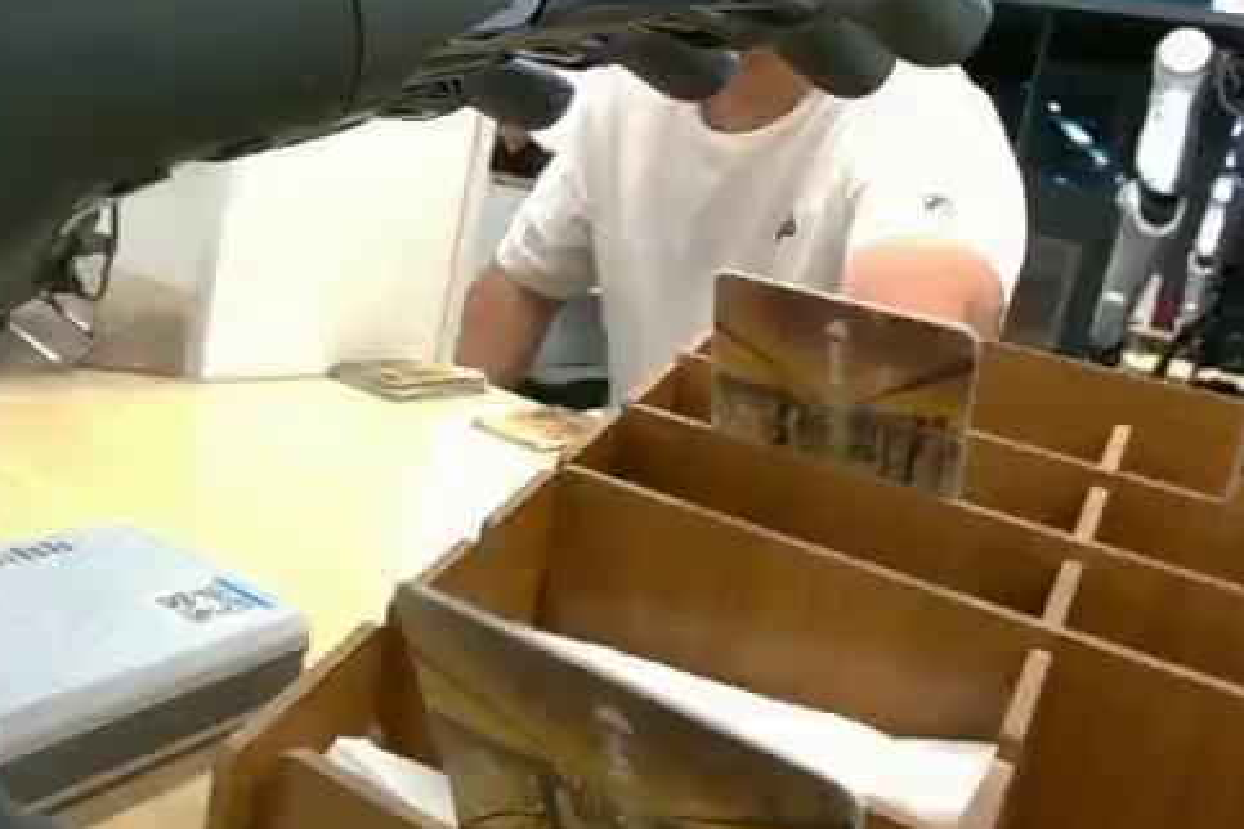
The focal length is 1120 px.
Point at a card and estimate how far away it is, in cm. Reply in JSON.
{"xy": [846, 379], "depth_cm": 21.7}
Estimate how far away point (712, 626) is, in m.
0.210
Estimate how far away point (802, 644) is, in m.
0.203
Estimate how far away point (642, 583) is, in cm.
21.5
